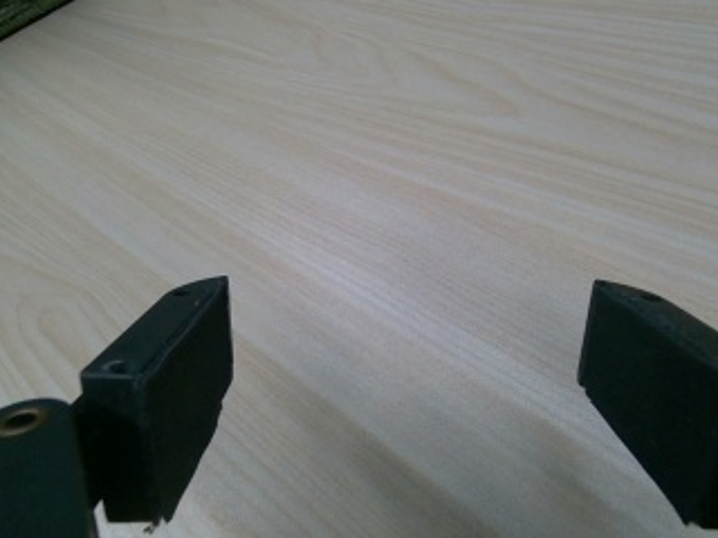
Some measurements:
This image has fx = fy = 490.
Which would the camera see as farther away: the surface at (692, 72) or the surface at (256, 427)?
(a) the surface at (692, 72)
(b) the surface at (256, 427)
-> (a)
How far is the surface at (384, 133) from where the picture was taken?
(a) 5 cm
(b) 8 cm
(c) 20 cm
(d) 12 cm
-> (c)
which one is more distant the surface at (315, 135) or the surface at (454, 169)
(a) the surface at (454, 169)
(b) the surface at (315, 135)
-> (b)
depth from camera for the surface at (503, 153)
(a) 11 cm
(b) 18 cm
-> (b)
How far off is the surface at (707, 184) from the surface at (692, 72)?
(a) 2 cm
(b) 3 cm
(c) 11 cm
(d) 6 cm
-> (d)
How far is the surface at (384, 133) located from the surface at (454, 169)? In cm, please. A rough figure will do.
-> 4 cm
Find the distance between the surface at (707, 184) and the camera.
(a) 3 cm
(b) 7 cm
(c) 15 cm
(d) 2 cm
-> (c)
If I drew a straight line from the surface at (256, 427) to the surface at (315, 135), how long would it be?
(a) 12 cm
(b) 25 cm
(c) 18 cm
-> (a)
